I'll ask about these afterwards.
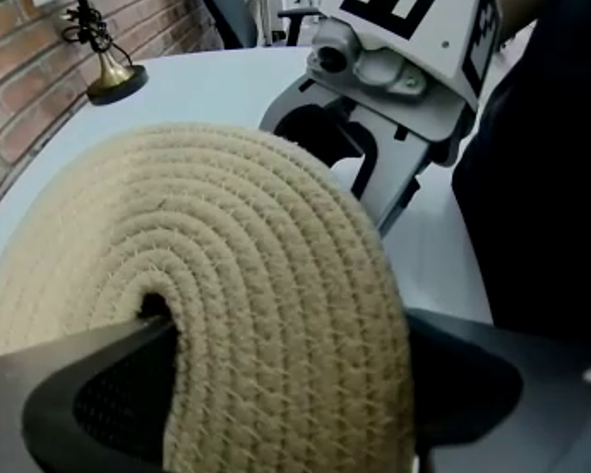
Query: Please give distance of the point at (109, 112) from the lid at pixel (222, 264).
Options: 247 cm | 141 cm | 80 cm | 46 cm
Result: 46 cm
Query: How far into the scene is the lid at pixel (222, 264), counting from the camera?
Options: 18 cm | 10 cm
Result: 10 cm
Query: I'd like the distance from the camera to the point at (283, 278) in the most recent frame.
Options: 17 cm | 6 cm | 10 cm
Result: 10 cm
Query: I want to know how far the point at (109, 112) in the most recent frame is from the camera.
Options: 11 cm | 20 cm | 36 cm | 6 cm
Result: 36 cm
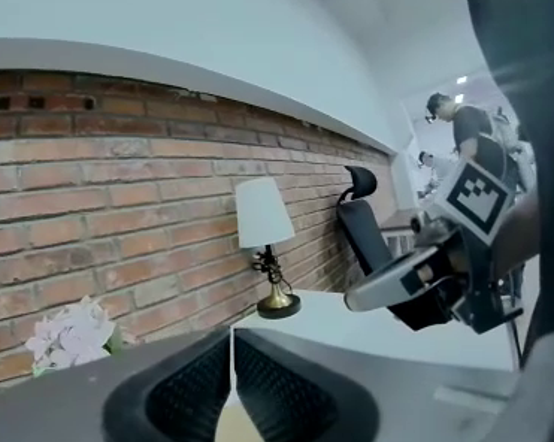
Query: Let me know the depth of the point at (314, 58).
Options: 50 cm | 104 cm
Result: 104 cm
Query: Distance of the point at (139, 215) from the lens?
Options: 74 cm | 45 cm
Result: 45 cm
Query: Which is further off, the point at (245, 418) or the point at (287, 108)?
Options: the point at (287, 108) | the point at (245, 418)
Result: the point at (287, 108)
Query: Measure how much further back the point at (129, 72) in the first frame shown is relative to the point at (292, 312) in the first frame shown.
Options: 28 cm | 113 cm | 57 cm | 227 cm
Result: 28 cm
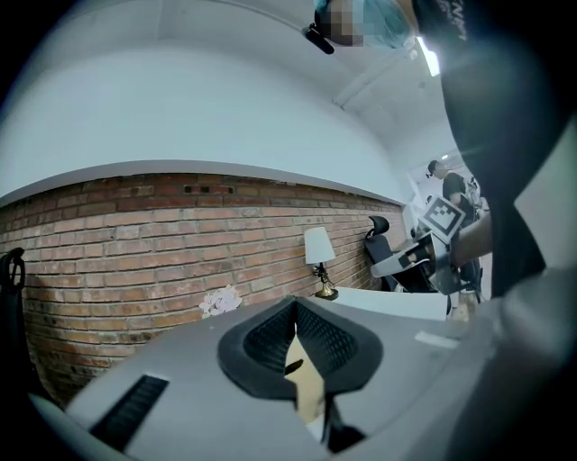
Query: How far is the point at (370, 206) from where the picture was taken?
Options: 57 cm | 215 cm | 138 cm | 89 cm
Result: 138 cm
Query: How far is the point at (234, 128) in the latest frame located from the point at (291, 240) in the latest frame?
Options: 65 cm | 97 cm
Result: 65 cm
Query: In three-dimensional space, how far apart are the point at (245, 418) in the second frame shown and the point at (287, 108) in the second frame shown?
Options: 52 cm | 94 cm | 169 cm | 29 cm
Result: 94 cm
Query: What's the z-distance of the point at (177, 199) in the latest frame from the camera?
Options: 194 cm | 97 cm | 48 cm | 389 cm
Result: 48 cm
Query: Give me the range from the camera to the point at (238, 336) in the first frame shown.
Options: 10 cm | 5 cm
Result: 10 cm
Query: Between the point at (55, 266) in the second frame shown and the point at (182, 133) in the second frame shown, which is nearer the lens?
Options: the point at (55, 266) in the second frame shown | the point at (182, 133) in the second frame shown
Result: the point at (55, 266) in the second frame shown
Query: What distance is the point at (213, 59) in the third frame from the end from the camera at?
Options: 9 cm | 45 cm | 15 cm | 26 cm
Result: 45 cm
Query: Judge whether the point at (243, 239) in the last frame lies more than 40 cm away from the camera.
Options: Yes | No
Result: Yes
